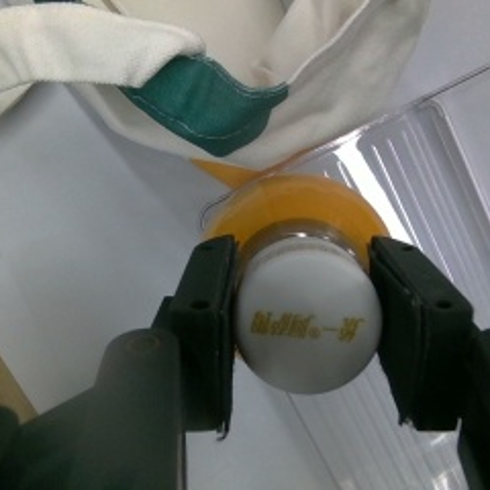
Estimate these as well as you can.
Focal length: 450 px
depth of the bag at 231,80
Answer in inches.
Close to 5.5 in.

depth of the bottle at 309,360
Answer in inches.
Close to 3.5 in.

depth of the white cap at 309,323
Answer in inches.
Close to 3.4 in.

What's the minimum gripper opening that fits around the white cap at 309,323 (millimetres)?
That'd be about 28 mm.

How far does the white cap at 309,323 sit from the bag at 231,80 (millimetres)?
My estimate is 89 mm.

